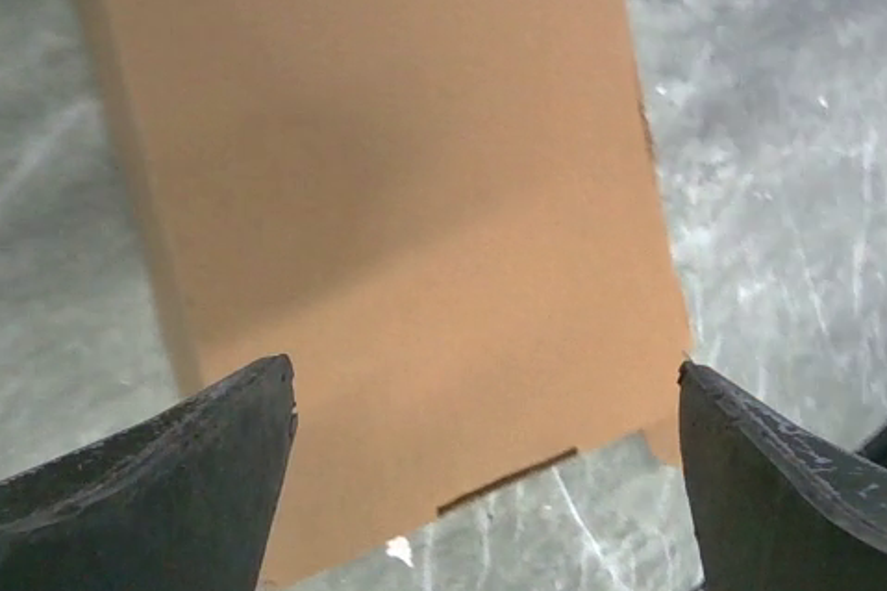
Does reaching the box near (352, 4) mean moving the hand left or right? left
